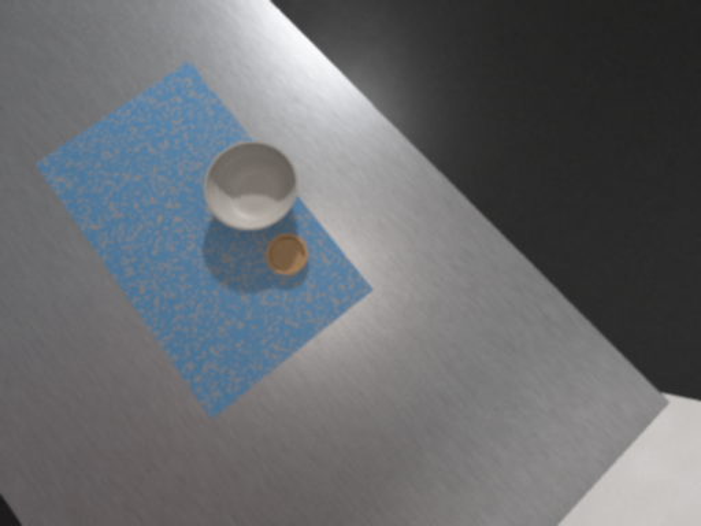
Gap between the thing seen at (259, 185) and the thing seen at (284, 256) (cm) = 1.8 cm
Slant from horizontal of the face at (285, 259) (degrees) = 0 degrees
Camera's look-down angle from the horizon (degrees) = 80 degrees
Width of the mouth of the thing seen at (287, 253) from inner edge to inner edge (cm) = 4.4 cm
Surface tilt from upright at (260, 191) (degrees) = 90 degrees
